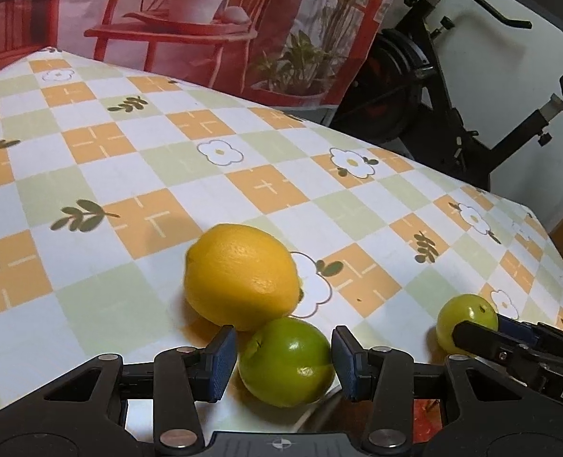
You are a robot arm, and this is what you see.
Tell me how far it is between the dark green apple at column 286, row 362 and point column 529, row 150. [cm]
It's about 145.4 cm.

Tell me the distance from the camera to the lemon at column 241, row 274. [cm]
Maybe 17.2 cm.

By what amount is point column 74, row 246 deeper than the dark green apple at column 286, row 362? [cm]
Point column 74, row 246 is farther by 5.1 cm.

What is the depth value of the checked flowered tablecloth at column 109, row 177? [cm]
Somewhere near 25.6 cm.

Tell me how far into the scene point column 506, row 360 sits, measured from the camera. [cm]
17.7 cm.

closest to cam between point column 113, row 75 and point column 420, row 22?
Point column 113, row 75, it seems.

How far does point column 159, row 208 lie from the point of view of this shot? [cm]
Looks like 25.1 cm.

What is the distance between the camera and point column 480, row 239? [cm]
Looks like 38.6 cm.

